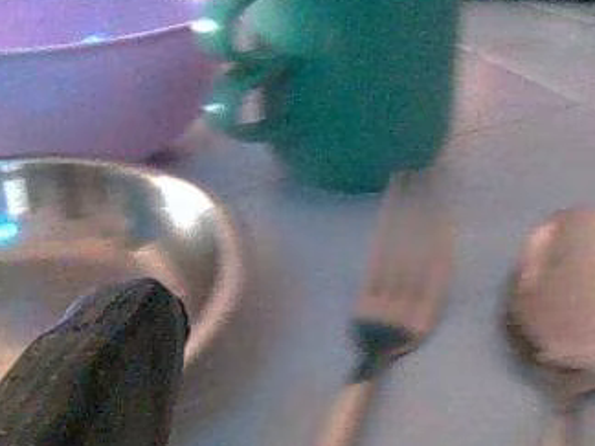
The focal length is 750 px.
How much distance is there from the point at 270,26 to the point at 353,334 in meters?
0.105

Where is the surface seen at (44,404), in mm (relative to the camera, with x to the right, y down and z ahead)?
(-23, 16, 67)

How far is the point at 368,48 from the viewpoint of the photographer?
0.797 ft

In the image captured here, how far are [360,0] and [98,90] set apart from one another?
95 millimetres

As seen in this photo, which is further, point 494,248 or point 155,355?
point 494,248

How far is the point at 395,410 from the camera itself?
6.75 inches

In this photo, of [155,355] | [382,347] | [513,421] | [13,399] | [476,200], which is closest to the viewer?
[13,399]

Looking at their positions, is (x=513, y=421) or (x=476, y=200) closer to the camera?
(x=513, y=421)

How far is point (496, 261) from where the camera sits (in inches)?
9.01

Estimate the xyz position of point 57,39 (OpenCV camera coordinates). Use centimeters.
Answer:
(-11.0, -8.4, 35.3)

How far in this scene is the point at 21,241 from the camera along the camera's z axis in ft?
0.794

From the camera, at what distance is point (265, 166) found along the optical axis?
0.298 metres

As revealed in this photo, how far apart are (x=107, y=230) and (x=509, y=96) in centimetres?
22.9

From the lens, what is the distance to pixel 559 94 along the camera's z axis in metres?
0.376

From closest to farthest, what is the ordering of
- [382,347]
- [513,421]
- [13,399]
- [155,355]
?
[13,399] → [155,355] → [513,421] → [382,347]

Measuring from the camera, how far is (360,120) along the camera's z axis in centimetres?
25.5

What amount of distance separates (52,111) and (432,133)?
0.134 meters

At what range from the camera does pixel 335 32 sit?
239mm

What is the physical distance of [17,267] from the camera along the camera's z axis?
23.5 centimetres

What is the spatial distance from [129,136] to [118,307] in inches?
8.26

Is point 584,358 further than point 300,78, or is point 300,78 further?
point 300,78

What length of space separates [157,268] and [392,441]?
0.097 m

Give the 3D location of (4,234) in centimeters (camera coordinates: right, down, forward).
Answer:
(-9.5, 0.4, 24.4)
